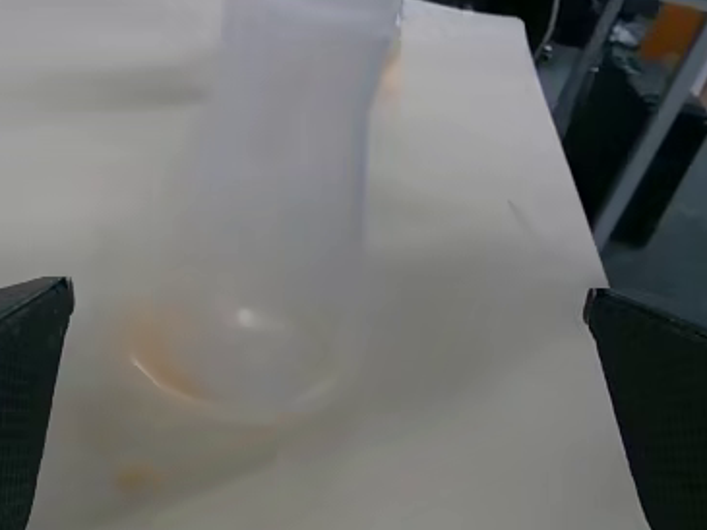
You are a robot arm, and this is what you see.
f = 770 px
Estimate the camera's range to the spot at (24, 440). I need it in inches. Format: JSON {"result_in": 3.1}
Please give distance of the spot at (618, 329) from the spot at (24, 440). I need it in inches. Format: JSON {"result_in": 2.8}
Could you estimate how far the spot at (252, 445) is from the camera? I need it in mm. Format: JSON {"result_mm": 237}
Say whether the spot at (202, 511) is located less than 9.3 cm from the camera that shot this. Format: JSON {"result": false}
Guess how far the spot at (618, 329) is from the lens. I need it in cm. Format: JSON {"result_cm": 9.7}
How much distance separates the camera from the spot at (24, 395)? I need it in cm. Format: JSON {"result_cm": 8.0}
